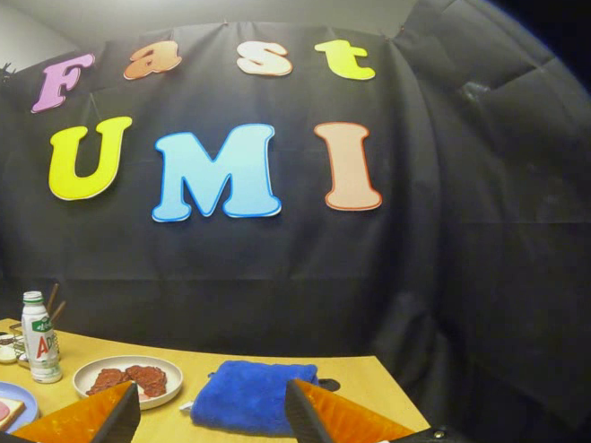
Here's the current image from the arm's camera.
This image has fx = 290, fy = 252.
[request] What's the straight distance from the spot at pixel (299, 421) over to the spot at pixel (136, 78)? Report lengths in inches. No need to be exact. Leave out the unit.
[reply] 34
[request] Is the spot at pixel (385, 351) less than 15 inches out from the lens? Reply YES or NO.
[reply] NO
[request] Of the spot at pixel (328, 176) and the spot at pixel (299, 421), which lies nearer to the camera?
[reply] spot at pixel (299, 421)
[request] Distance of the spot at pixel (55, 373) from the lens? Report lengths in inches. No need to be exact. Leave out the unit.
[reply] 12
[request] Now determine: the spot at pixel (113, 430) or the spot at pixel (295, 178), which is farther from the camera?
[reply] spot at pixel (295, 178)
[request] The spot at pixel (136, 78): less than 60 inches from camera? Reply YES or NO.
[reply] YES
[request] Calculate the distance from the spot at pixel (55, 373) to the spot at pixel (328, 176). Report lengths in inches. No need to be exact. Leave out the unit.
[reply] 28
